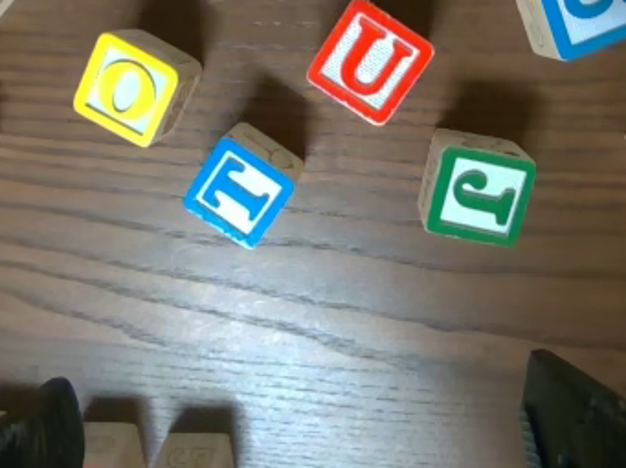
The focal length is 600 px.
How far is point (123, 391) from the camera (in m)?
0.27
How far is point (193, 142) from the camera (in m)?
0.23
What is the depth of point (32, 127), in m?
0.24
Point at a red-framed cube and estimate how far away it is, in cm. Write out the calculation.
Position in the image: (371, 59)
Edge pixels: (342, 104), (397, 21)
Apparent size = √((397 - 342)² + (104 - 21)²) = 100 px
Physical size ≈ 3.0 cm
Depth = focal length × physical size / apparent size = 600 × 3.0 / 100 = 18.0 cm
